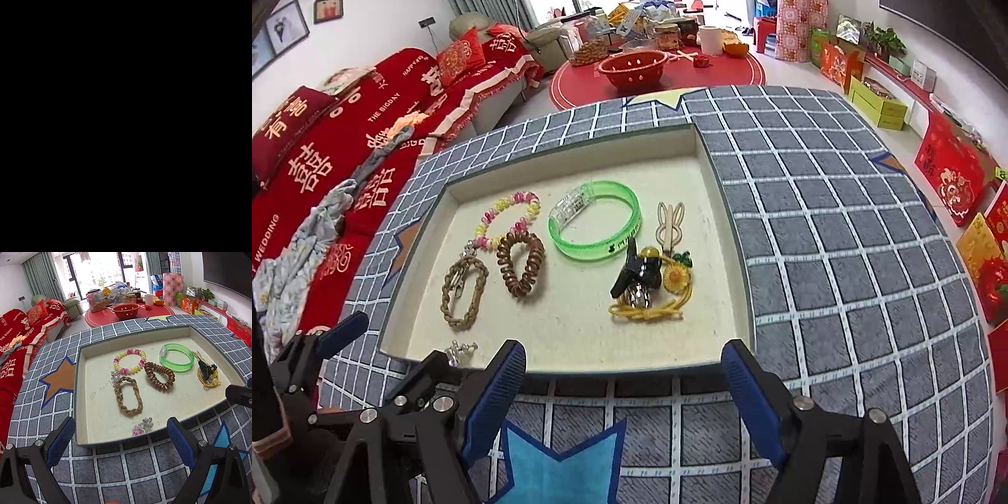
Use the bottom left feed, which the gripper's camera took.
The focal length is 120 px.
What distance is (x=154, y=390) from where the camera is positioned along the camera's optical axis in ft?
0.619

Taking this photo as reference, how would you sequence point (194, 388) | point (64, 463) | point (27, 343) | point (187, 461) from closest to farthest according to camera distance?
point (187, 461)
point (64, 463)
point (194, 388)
point (27, 343)

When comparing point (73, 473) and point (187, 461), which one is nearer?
point (187, 461)

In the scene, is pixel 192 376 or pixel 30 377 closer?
pixel 192 376

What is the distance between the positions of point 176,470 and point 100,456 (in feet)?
0.338

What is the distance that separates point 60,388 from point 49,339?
1.356 metres

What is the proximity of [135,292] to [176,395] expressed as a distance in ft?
3.968

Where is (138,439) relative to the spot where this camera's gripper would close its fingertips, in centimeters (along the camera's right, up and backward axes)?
(2.2, -4.0, -1.7)

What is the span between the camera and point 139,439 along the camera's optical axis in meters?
0.145

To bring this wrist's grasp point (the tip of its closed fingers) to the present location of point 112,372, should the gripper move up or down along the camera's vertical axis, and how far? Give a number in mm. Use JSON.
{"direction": "up", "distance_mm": 52}

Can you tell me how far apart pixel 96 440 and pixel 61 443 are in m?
0.085

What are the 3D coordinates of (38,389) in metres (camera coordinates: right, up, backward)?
(-0.215, -0.025, -0.237)

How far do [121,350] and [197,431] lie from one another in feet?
0.737

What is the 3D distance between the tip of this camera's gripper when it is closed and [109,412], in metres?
0.051

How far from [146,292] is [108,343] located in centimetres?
384.5

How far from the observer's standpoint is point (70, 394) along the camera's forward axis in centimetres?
21.1

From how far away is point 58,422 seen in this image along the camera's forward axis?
173 mm

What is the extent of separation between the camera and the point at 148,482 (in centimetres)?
10.3

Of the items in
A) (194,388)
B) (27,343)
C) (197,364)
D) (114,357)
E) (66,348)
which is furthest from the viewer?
(27,343)

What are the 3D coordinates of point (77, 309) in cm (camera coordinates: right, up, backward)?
(-92.7, 137.1, -193.3)

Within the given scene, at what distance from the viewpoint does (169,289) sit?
178.8 centimetres

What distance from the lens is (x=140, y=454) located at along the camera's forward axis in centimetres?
13.1

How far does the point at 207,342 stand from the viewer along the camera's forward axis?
22.4cm

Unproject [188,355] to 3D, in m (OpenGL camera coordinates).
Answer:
(0.134, 0.048, -0.227)

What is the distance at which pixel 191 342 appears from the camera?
26.8cm

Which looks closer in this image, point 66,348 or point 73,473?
point 73,473

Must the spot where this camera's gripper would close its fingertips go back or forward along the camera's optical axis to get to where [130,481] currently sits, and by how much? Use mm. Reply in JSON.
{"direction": "back", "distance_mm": 22}
